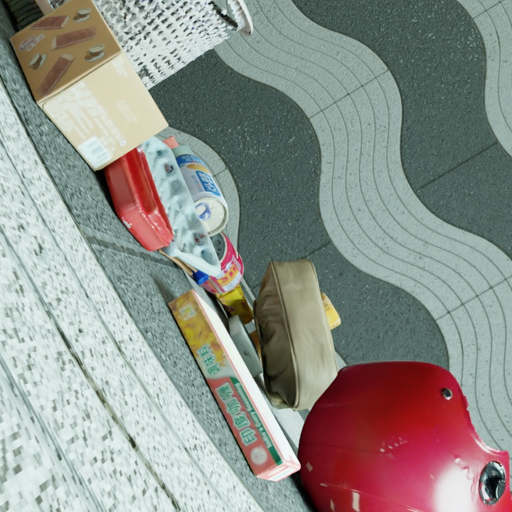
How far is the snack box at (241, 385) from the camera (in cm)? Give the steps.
Edge pixels: (185, 293), (282, 479)
Physical size ~ 17.2 cm
Size in the image = sqrt((282 - 185)**2 + (479 - 293)**2) = 210 px
Focal length ~ 650 px
Distance = focal length * physical size / size in the image = 650 * 17.2 / 210 = 53.2 cm
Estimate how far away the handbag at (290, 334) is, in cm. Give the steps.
Edge pixels: (285, 260), (305, 409)
Physical size ~ 20.4 cm
Size in the image = sqrt((305 - 285)**2 + (409 - 260)**2) = 150 px
Distance = focal length * physical size / size in the image = 650 * 20.4 / 150 = 88.4 cm
